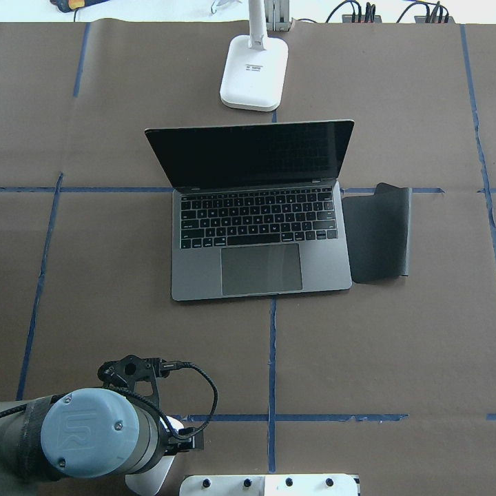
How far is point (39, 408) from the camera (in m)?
0.457
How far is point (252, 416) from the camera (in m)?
0.758
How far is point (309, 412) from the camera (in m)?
0.760
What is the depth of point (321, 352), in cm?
79.4
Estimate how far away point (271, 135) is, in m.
0.914
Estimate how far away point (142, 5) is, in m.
1.197
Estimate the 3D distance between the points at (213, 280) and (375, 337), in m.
0.287
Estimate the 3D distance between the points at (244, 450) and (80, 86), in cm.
76.5
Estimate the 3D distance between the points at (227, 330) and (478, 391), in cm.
41.7
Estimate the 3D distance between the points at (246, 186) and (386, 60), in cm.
41.8
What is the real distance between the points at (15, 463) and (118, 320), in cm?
38.4
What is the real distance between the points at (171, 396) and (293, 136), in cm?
50.9
